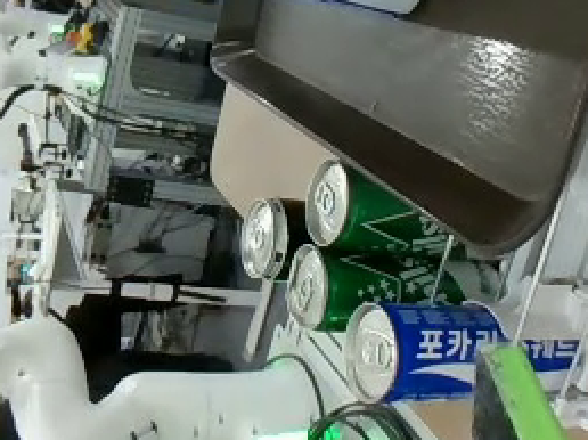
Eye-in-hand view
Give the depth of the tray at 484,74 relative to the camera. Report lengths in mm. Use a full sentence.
The distance between the lens and the tray at 484,74 is 377 mm.
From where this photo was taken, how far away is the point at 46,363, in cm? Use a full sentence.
Measured from the camera, the point at 46,363 is 94.0 cm away.
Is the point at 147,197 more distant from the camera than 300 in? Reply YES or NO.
NO
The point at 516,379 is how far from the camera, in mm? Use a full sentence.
From the viewpoint of this photo, the point at 516,379 is 133 mm away.
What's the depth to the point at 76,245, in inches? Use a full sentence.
Measured from the camera, the point at 76,245 is 132.6 in away.
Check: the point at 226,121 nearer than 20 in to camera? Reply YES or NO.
NO
